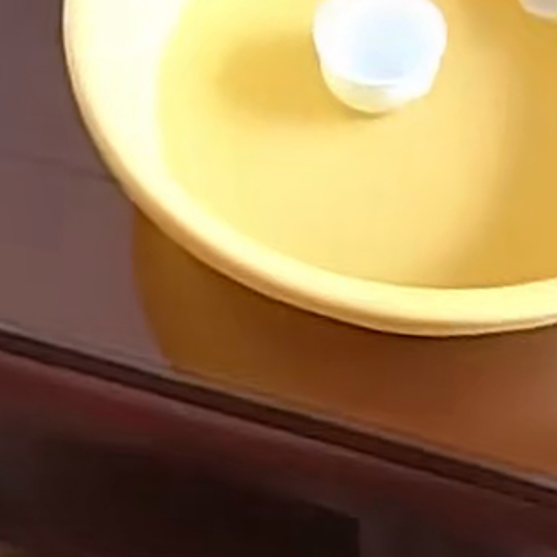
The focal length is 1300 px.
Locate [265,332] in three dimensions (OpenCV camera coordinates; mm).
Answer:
(-6, 26, 633)

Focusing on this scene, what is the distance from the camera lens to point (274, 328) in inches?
24.89

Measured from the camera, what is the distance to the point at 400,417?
62.6cm

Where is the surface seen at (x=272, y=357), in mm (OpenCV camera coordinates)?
(-3, 39, 634)

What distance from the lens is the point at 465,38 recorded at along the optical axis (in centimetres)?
58.2

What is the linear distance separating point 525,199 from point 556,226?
0.72 inches

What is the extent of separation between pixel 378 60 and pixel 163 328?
17.0 centimetres

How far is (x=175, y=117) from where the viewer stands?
546 millimetres

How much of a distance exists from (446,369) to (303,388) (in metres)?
0.07

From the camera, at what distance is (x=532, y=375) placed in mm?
612

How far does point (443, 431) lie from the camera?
61.9cm

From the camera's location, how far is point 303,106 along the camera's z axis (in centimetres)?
56.4

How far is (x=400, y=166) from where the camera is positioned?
56.6 centimetres

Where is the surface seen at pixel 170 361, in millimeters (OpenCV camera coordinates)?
(-53, 41, 642)

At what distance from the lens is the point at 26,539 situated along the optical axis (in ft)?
3.11

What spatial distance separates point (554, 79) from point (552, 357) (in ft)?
0.43

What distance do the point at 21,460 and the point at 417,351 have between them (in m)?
0.42
